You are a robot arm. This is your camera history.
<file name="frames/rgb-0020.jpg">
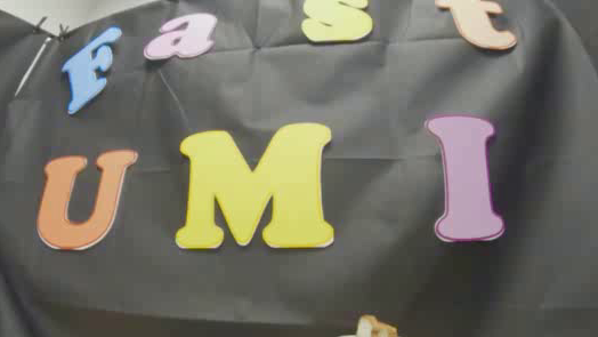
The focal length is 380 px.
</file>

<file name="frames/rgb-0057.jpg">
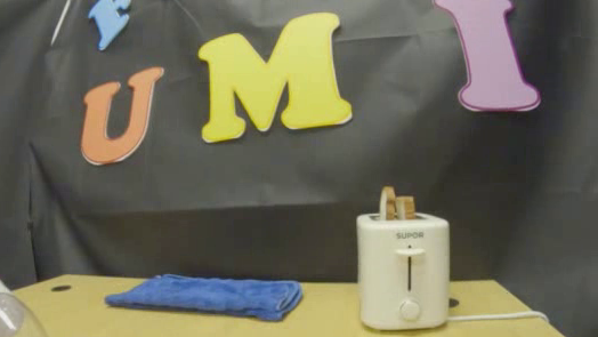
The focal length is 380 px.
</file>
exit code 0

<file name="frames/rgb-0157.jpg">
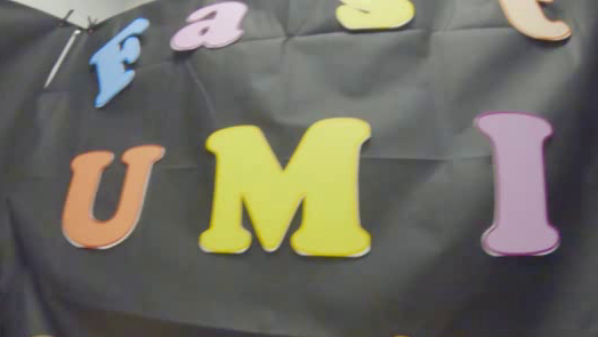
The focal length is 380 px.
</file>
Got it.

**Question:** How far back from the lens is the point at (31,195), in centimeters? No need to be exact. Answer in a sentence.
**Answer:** The point at (31,195) lies at roughly 85 cm from the camera.

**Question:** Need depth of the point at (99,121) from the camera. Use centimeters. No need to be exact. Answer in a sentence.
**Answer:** From the lens, the point at (99,121) is about 94 cm away.

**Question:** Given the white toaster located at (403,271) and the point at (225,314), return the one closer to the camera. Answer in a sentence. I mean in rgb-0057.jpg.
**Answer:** Between the white toaster located at (403,271) and the point at (225,314), the one more in the foreground is the white toaster located at (403,271).

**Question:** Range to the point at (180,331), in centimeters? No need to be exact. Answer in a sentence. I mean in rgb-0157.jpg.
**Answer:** Relative to the camera, the point at (180,331) sits at a depth of 63 cm.

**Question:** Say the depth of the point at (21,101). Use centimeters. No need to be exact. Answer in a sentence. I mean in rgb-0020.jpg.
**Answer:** The estimated depth of the point at (21,101) from the camera is 103 cm.

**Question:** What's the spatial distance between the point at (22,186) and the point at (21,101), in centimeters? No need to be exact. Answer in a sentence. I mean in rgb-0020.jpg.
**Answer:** distance from the point at (22,186) to the point at (21,101) is roughly 44 cm

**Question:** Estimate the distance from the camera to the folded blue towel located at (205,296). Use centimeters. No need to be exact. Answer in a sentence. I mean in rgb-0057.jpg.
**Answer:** The distance between the lens and the folded blue towel located at (205,296) is 56 cm.

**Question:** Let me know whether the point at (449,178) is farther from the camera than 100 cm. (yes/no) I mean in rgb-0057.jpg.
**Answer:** no

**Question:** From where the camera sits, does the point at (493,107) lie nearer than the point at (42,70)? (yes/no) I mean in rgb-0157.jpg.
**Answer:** yes

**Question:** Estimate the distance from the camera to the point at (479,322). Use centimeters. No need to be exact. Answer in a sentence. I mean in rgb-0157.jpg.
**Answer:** Seen from the camera, the point at (479,322) lies at a depth of 52 cm.

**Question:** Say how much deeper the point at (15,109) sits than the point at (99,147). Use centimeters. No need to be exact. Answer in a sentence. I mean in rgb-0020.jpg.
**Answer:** The extra depth of the point at (15,109) over the point at (99,147) is 13 cm.

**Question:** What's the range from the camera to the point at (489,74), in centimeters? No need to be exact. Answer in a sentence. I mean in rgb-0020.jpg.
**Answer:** The range from the camera to the point at (489,74) is 78 cm.

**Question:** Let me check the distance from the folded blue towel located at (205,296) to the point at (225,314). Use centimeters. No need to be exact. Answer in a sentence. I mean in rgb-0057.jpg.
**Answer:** In the real scene, the folded blue towel located at (205,296) and the point at (225,314) are separated by 6 cm, point to point.

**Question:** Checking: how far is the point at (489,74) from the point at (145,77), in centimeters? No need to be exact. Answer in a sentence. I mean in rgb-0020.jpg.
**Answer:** In the real scene, the point at (489,74) and the point at (145,77) are separated by 89 cm, point to point.

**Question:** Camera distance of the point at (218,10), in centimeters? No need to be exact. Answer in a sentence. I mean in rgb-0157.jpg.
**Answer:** Looking through the camera, the point at (218,10) is about 99 cm away.

